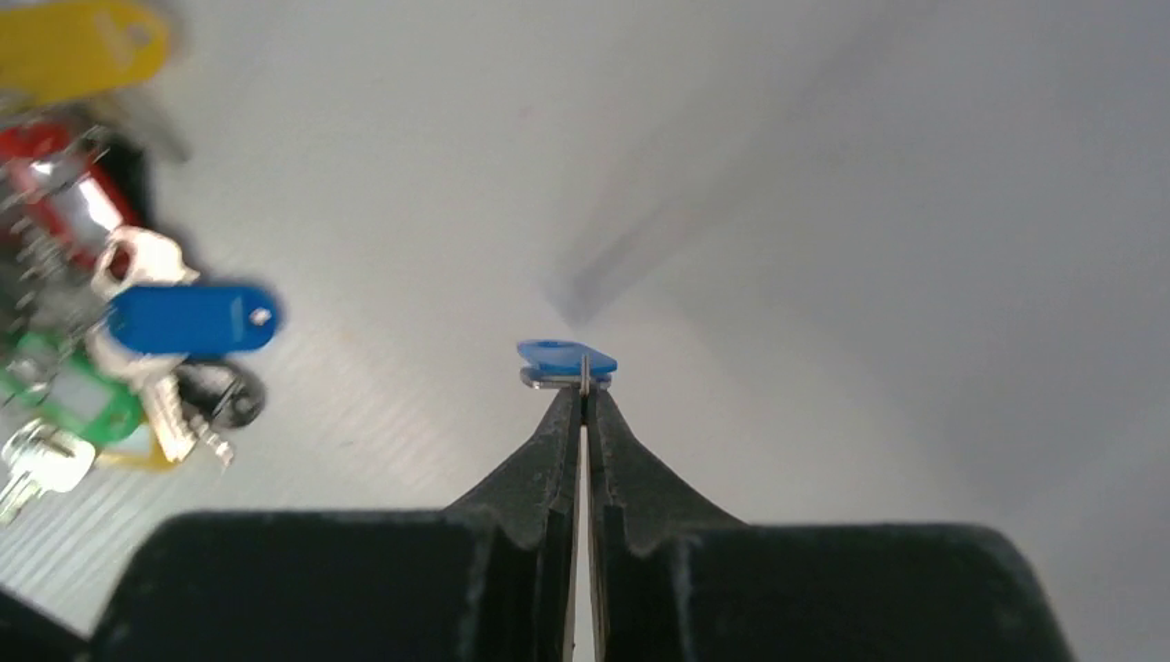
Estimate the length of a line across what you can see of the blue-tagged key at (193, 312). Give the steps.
True size ≈ 2.3 cm
Edges: (193, 284), (193, 355)
Size in the image = 355 - 284 = 71 px
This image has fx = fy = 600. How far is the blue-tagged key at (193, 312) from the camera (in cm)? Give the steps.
Depth = focal length × true size / size in the image = 600 × 2.3 / 71 = 19.4 cm
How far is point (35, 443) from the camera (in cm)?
20.2
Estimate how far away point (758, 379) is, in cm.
22.8
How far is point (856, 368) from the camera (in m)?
0.232
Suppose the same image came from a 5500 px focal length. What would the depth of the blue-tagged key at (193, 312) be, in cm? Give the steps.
Depth = focal length × true size / size in the image = 5500 × 2.3 / 71 = 178.2 cm
